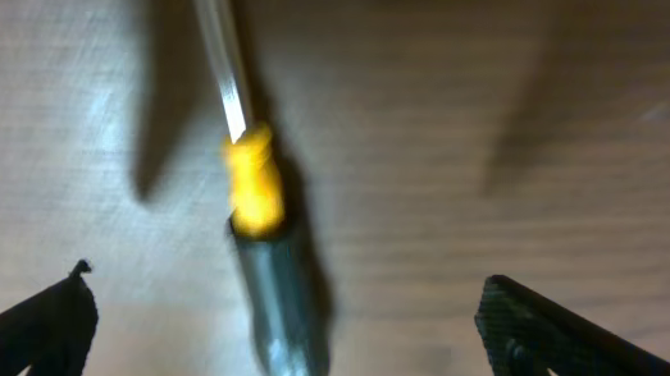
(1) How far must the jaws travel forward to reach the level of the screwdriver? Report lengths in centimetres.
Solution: 1.2
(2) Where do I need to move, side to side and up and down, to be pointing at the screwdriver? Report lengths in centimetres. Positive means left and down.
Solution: -0.2, +2.2
